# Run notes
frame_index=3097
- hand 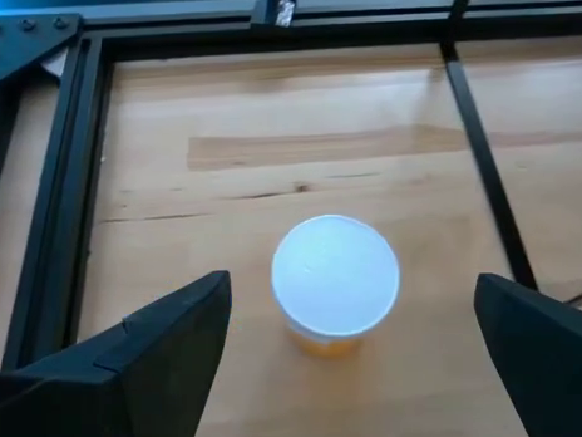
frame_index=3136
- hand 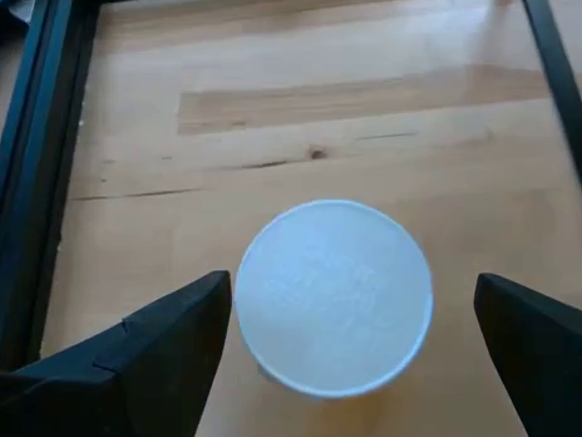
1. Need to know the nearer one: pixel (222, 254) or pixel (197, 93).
Pixel (222, 254).
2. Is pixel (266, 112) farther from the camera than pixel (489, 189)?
Yes.
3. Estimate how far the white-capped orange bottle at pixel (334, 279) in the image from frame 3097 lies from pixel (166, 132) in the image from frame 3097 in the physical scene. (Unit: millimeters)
163 mm.
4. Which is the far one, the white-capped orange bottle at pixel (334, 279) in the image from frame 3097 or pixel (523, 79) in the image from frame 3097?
Pixel (523, 79) in the image from frame 3097.
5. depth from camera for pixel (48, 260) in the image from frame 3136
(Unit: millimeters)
179 mm.
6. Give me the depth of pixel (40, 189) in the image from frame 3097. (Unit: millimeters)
223 mm.
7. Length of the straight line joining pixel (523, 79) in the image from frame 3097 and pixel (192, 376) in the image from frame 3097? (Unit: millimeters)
297 mm.
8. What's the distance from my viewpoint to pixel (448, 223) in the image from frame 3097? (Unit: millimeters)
226 mm.
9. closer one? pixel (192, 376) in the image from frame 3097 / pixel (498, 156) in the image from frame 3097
Pixel (192, 376) in the image from frame 3097.
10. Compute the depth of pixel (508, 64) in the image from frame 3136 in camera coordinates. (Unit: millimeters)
185 mm.
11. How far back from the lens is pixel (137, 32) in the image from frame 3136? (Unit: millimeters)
227 mm.
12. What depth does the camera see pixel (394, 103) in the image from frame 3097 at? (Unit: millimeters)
267 mm.
